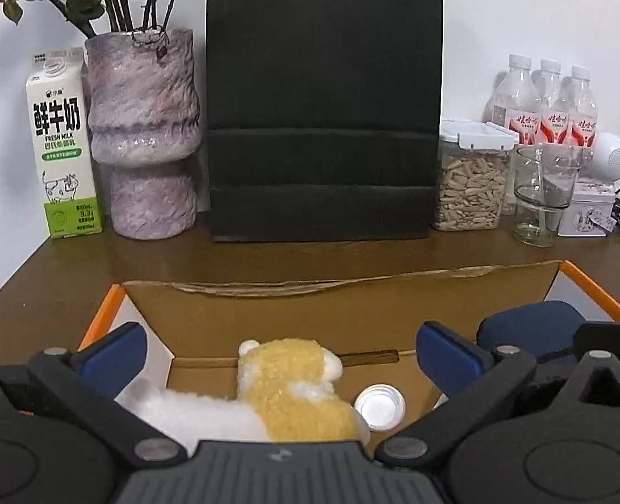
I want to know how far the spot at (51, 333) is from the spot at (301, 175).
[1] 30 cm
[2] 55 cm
1

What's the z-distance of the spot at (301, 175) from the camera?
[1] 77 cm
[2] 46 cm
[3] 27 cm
2

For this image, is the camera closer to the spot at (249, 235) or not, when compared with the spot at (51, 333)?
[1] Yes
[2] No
2

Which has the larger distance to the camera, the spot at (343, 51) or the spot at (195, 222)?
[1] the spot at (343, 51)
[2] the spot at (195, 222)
2

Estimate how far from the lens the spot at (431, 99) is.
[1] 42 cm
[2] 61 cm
1

